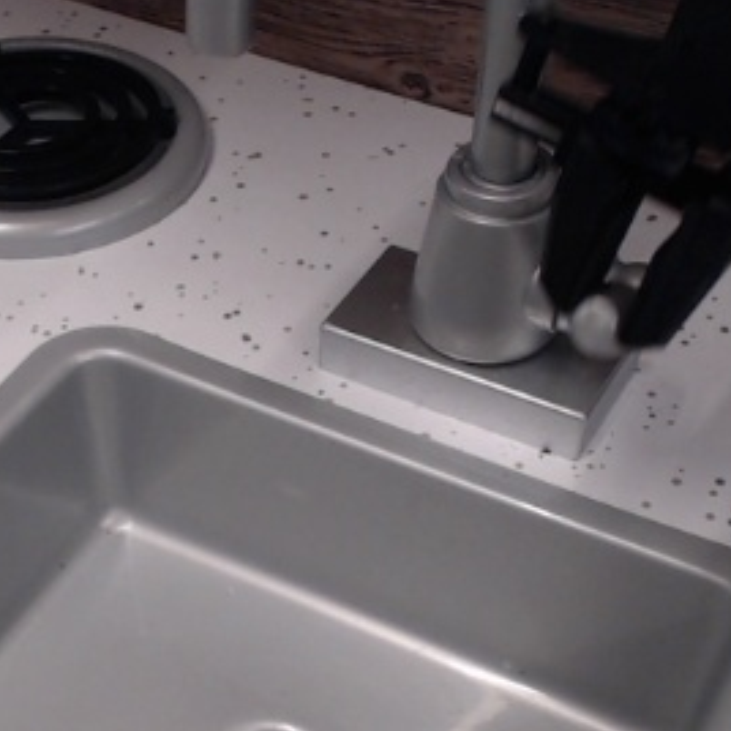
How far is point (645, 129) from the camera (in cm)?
42.7
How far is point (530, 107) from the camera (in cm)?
42.7
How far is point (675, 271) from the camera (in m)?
0.420
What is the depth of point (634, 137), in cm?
42.3
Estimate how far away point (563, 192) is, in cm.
42.5
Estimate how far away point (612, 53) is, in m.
0.414
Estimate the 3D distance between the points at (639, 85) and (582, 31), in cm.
2.5
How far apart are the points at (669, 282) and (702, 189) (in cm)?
2.4
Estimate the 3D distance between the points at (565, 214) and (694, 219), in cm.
3.4
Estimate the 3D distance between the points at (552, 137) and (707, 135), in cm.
4.5
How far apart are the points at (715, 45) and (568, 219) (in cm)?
6.0
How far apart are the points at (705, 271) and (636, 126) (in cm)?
4.1
